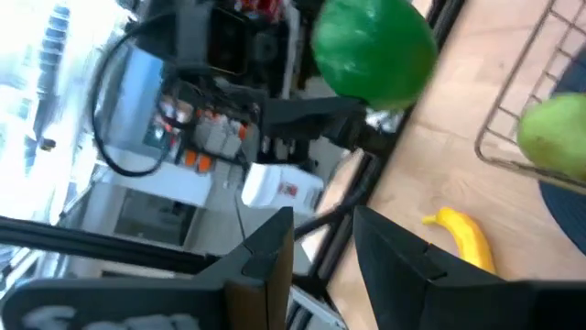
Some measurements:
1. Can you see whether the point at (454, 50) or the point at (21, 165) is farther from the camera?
The point at (21, 165)
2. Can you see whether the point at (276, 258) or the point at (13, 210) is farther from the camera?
The point at (13, 210)
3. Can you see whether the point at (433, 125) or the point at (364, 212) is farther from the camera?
The point at (433, 125)
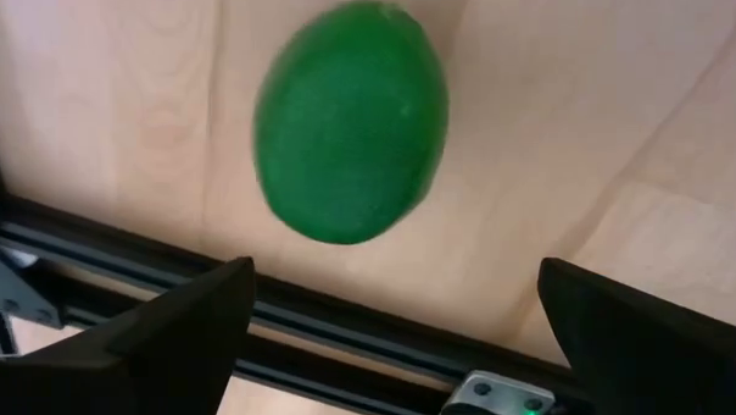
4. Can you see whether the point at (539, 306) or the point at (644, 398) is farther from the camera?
The point at (539, 306)
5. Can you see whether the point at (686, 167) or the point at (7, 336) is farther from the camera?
The point at (7, 336)
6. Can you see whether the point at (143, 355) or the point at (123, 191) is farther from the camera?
The point at (123, 191)
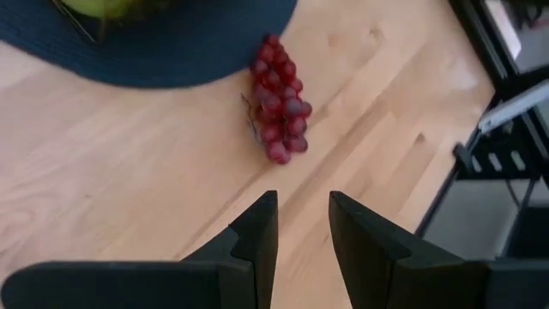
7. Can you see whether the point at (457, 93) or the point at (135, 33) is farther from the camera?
The point at (457, 93)
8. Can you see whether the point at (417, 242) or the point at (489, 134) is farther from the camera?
The point at (489, 134)
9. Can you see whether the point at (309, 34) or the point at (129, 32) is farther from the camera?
The point at (309, 34)
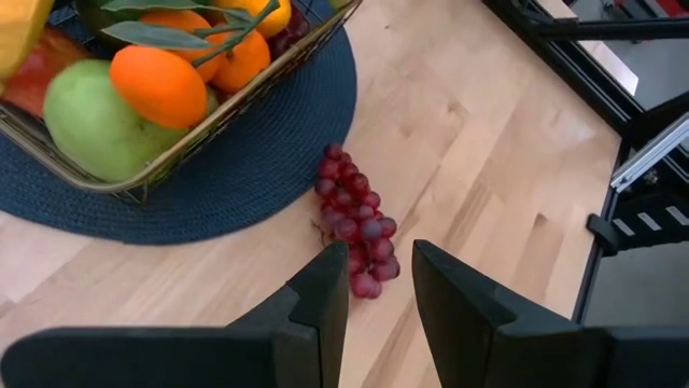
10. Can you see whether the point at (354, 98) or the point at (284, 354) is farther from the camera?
The point at (354, 98)
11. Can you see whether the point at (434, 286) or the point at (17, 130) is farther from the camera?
The point at (17, 130)
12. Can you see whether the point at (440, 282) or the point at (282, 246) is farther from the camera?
The point at (282, 246)
